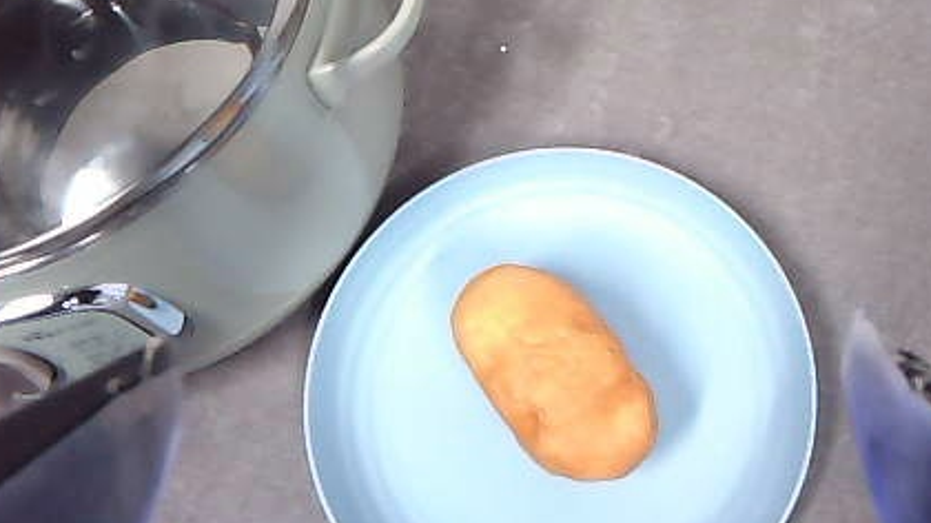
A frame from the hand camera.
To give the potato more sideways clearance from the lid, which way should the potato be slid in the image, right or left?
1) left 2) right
2
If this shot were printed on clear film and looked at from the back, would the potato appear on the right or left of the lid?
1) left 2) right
1
